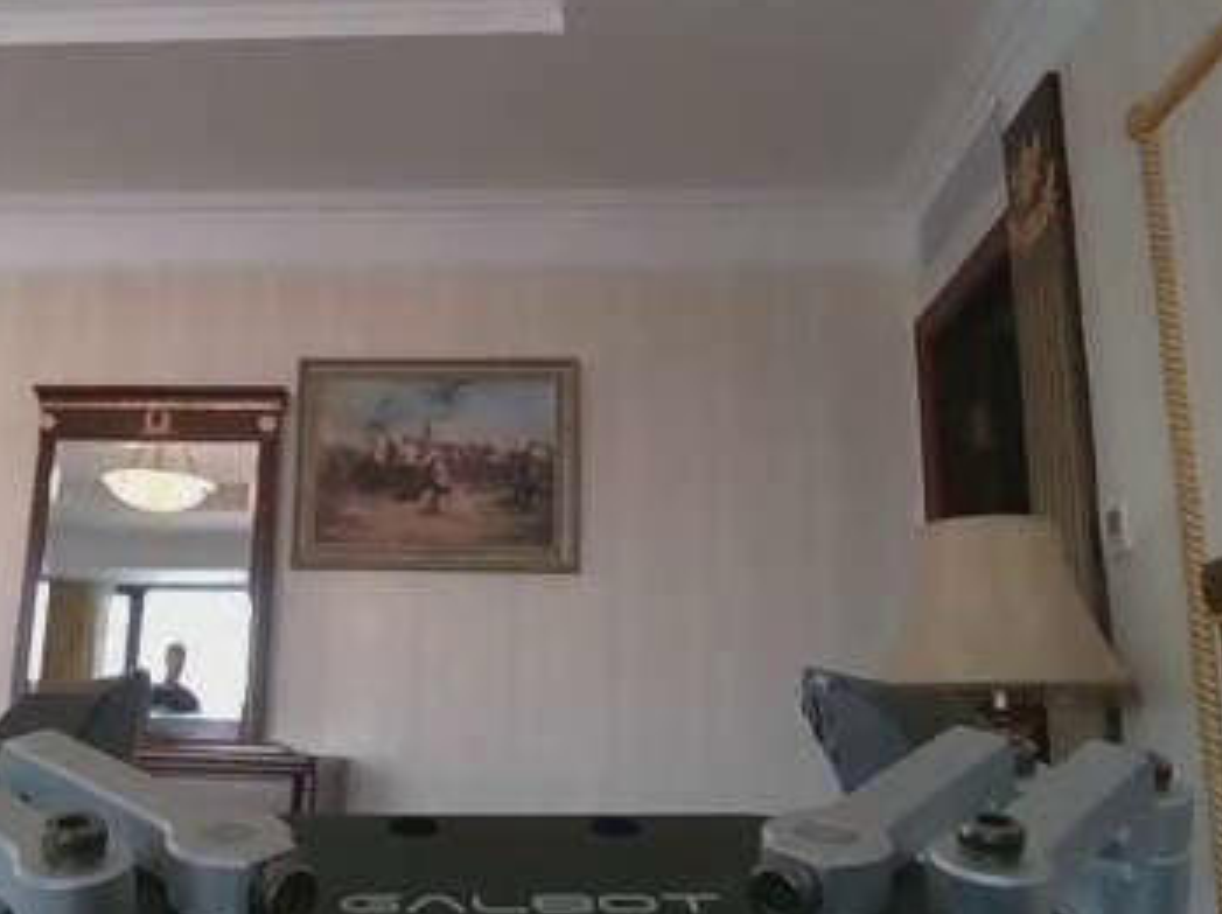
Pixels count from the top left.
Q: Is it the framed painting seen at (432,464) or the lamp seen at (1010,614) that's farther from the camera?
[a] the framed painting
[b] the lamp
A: a
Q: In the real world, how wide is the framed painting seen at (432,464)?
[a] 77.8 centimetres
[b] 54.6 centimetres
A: a
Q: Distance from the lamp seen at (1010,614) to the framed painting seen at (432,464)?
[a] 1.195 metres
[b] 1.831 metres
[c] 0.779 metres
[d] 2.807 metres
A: b
